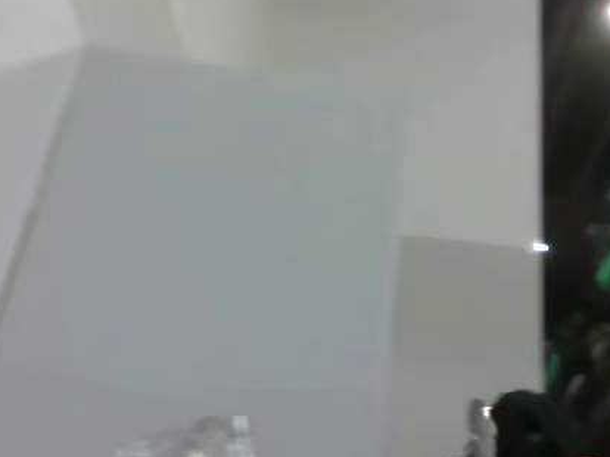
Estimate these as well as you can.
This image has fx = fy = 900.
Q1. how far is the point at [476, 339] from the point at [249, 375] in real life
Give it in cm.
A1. 123.2

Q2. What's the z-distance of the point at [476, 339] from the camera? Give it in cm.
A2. 205.6

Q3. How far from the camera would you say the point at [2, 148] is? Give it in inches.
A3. 35.8

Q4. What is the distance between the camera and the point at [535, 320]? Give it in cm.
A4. 207.3

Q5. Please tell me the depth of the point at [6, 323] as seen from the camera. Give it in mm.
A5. 918

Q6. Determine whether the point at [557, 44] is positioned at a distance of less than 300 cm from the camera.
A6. no

